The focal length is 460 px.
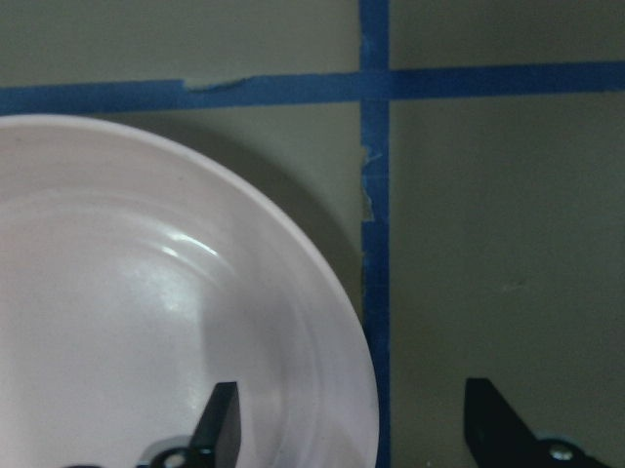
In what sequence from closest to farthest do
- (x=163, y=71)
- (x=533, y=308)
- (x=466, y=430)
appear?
(x=466, y=430), (x=163, y=71), (x=533, y=308)

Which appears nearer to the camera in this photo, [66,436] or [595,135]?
[595,135]

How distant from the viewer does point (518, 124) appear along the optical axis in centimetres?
16.0

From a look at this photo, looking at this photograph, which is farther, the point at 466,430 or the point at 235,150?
the point at 235,150

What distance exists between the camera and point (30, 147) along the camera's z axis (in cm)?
15.0

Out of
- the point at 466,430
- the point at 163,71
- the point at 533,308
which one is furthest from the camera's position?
the point at 533,308

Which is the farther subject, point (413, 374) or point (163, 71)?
point (413, 374)

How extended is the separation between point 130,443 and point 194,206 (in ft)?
0.345

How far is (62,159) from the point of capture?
0.503 feet

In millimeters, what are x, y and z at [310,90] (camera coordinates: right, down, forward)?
(-4, -49, 157)

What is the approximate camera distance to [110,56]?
15.4cm

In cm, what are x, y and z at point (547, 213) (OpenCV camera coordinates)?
(8.3, -0.8, 16.8)

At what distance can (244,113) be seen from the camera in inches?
6.25

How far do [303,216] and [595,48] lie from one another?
116 mm

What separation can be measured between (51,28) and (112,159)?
0.048 metres

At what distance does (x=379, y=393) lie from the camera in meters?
0.184

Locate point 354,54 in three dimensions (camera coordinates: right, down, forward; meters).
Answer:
(0.012, -0.061, 0.155)

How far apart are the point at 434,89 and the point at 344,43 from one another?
0.113 feet

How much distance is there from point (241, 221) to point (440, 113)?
0.263 ft

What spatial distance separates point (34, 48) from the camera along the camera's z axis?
0.153 metres

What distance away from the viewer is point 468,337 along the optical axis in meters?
0.179

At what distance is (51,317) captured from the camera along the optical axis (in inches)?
6.89

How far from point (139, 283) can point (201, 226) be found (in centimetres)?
3.3
